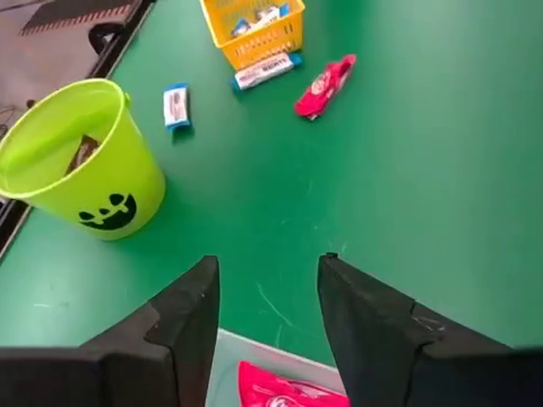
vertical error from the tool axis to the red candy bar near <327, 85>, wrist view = up: 1.7 in
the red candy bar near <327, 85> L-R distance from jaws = right: 3.5 in
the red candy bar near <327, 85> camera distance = 15.8 in
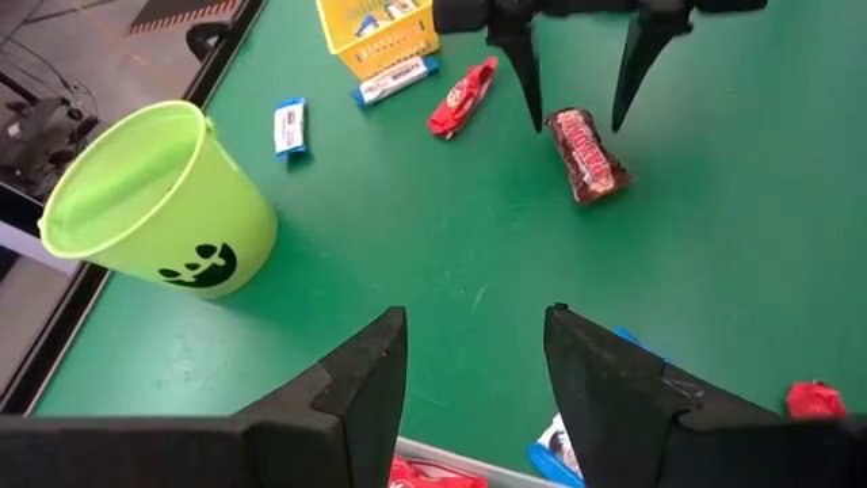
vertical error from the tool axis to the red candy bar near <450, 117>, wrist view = up: 1.3 in
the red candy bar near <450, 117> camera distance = 15.4 in
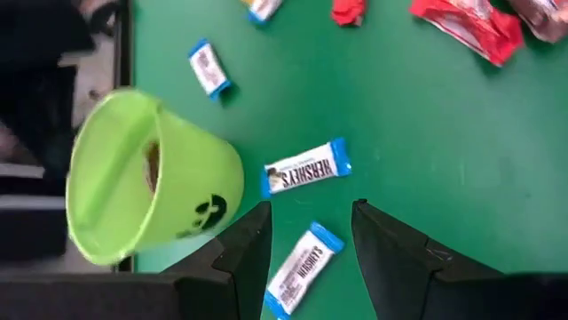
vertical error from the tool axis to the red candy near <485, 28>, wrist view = up: 3.0 in
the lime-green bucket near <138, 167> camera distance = 12.8 in
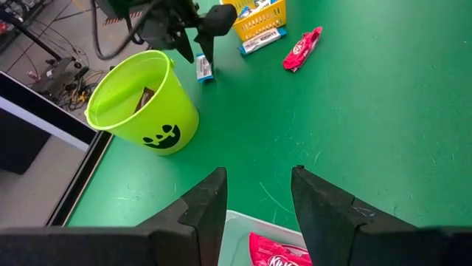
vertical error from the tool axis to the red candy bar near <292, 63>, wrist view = up: 1.3 in
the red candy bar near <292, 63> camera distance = 15.4 in
